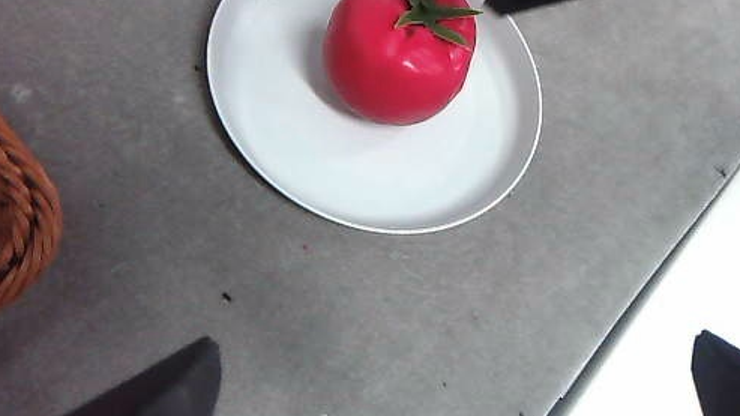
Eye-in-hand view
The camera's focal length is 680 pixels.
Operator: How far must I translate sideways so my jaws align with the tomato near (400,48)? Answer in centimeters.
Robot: Left: 2.9 centimeters
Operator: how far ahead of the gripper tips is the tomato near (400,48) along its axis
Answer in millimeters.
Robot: Approx. 226 millimeters
